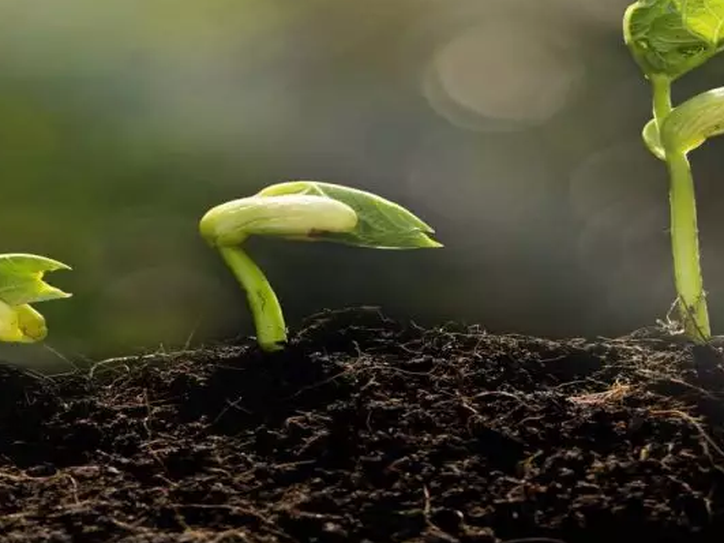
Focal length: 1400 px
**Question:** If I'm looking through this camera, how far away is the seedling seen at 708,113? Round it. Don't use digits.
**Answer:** Twenty-two centimetres

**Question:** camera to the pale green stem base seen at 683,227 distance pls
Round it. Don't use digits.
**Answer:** Twenty-three centimetres

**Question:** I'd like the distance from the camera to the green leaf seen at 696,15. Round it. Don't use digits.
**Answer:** Twenty-two centimetres

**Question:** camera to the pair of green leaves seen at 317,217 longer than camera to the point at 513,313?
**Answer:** No

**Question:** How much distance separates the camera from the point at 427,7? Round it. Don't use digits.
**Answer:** Thirty-one centimetres

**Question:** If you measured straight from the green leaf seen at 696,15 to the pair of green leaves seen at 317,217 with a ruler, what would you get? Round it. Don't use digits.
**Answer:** Seven centimetres

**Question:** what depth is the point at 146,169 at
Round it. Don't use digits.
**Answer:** Thirty-two centimetres

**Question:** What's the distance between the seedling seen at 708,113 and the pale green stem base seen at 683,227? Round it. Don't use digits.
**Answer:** Two centimetres

